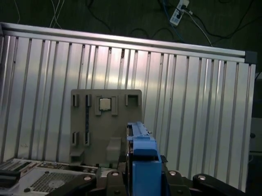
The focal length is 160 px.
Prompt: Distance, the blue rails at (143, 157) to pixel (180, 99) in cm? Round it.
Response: 40cm

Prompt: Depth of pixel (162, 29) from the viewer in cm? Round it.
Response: 134cm

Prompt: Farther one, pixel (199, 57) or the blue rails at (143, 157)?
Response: Pixel (199, 57)

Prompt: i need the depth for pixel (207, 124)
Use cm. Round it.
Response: 49cm

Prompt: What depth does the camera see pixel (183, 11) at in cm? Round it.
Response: 132cm

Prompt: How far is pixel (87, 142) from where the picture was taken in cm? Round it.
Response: 46cm

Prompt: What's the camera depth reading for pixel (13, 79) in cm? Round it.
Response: 48cm

